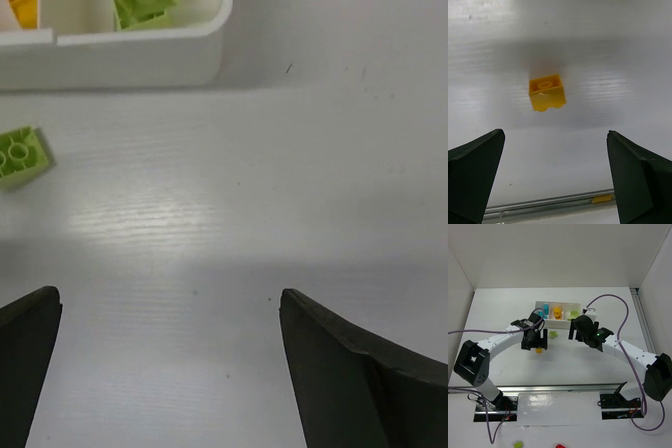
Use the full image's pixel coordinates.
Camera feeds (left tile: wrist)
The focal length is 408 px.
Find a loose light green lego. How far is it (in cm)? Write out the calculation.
Pixel: (7, 157)
Opposite edges: (3, 134), (18, 185)
Apparent size = sqrt((18 - 3)**2 + (185 - 134)**2) = 53 px
True size ~ 3.7 cm
Distance from the camera = focal length * true size / apparent size = 408 * 3.7 / 53 = 28.5 cm
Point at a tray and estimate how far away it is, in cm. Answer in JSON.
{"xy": [103, 64], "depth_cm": 22.8}
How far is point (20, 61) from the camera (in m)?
0.23
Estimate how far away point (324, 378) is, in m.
0.10
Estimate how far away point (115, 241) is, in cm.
28.9
